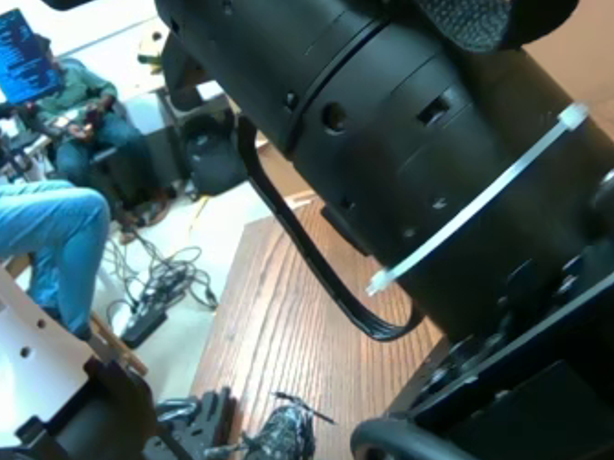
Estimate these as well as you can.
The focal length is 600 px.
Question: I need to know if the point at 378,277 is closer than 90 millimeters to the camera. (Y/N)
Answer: N

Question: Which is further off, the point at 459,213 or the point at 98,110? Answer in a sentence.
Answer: That would be the point at 98,110.

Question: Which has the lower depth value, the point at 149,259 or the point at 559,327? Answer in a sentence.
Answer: It looks like the point at 559,327 is nearer.

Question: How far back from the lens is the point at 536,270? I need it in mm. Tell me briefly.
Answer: Looks like 107 millimeters.

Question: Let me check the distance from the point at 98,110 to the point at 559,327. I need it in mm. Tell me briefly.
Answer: About 3502 millimeters.

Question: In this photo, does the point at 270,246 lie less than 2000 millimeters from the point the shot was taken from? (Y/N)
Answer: Y

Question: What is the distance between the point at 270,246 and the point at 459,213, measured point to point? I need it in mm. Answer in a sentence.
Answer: I get 709 millimeters.

